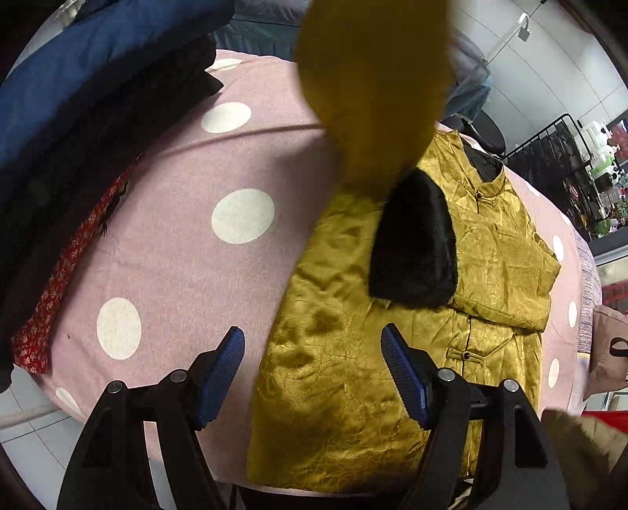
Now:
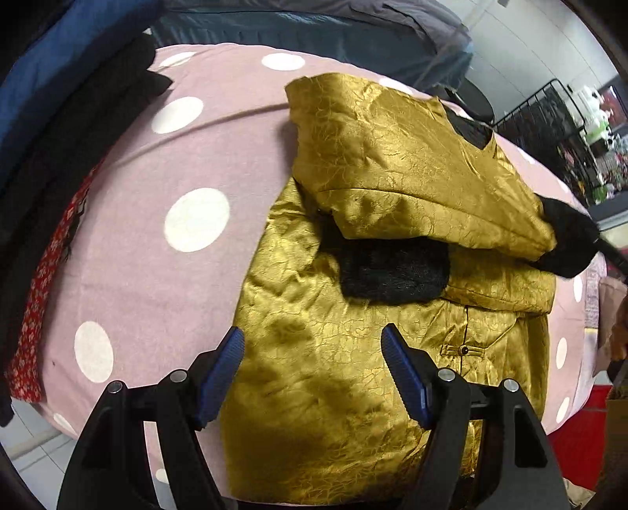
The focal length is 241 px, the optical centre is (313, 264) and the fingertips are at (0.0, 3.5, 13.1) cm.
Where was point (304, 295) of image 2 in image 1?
[343, 291]
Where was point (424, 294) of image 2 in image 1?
[435, 299]
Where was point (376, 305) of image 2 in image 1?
[395, 306]
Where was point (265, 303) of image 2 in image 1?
[311, 295]
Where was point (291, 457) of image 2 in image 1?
[313, 439]
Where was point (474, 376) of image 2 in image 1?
[473, 380]
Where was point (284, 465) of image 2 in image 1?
[305, 448]
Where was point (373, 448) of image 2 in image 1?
[384, 437]
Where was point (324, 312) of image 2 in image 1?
[353, 307]
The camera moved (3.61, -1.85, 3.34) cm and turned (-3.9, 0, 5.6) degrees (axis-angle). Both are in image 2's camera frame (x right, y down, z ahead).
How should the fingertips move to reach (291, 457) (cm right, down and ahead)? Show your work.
Same point in image 1: (313, 439)
Lens distortion: too large to triangulate
Depth ≈ 17.1 cm
Right of the camera ≈ -2.0 cm
Down from the camera ≈ 17.9 cm
From the fingertips = (right, down, depth) − fingertips = (-2.0, 17.9, 17.1) − (0.0, 3.5, 13.1) = (-2.0, 14.4, 4.0) cm
If I closed now, would that point be between the fingertips? no
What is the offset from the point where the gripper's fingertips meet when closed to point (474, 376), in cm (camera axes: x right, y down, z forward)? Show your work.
Same point in image 1: (473, 380)
Lens distortion: large, but it mostly cancels out here
Without the rotation = (473, 380) rotated by (3.9, 0, -5.6) degrees = (478, 345)
Parallax in y = 345 − 376 = -31 px
Pixels from centre = 345 − 264 = 81 px
Depth = (focal length × move down − pixels from centre × move ahead) ÷ parallax = (241 × (-1.85) − 81 × 3.34) ÷ (-31) = (-445.85 − 270.54) ÷ (-31) = -716.39 ÷ (-31) = 23.1 cm
Right of the camera ≈ 20.5 cm
Down from the camera ≈ 14.1 cm
From the fingertips = (right, down, depth) − fingertips = (20.5, 14.1, 23.1) − (0.0, 3.5, 13.1) = (20.5, 10.6, 10.0) cm
If I closed now, would that point be between the fingertips? no
